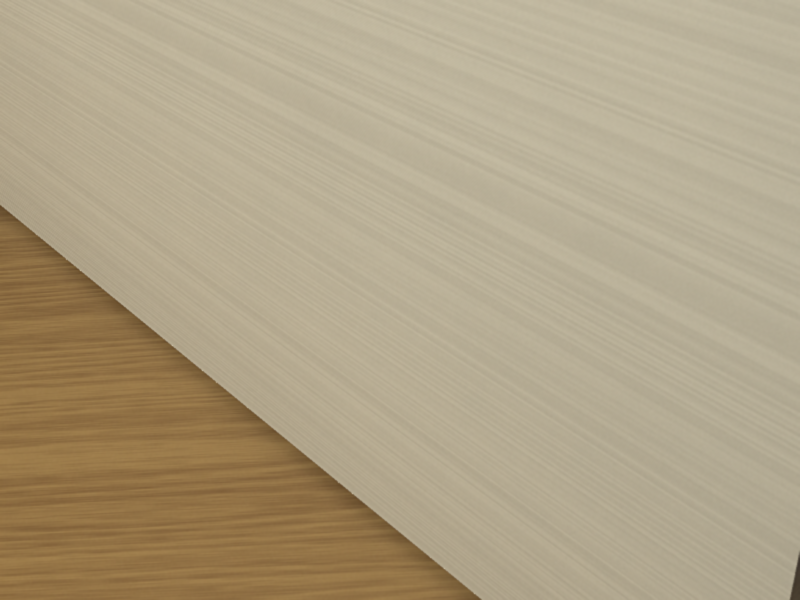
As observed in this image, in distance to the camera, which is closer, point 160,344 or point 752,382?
point 752,382

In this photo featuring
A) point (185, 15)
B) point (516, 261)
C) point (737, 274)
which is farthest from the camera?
point (185, 15)

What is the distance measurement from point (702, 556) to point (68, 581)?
13.4 cm

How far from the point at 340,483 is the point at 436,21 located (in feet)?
0.402

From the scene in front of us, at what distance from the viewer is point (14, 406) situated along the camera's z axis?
0.284m

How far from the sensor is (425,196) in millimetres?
179

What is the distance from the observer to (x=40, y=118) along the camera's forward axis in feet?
0.981

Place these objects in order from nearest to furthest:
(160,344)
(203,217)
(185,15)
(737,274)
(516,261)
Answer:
1. (737,274)
2. (516,261)
3. (185,15)
4. (203,217)
5. (160,344)

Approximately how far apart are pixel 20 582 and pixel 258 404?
0.211 feet

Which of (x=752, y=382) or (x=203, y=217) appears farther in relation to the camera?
(x=203, y=217)

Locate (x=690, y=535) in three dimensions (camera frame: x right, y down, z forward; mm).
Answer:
(42, 34, 165)

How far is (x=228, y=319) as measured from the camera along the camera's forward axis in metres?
0.260

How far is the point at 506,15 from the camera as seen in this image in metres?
0.148

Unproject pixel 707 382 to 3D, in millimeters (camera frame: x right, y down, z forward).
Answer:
(40, 11, 148)

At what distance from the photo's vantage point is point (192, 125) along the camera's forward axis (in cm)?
23.2

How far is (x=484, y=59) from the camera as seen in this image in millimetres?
155

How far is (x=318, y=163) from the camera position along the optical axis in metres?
0.200

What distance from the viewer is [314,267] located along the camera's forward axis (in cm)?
21.8

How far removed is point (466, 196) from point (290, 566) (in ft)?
0.331

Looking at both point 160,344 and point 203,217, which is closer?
point 203,217

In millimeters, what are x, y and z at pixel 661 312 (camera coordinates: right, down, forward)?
(34, 2, 149)

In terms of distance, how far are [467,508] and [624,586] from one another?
3.8 cm

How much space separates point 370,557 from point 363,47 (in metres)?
0.110
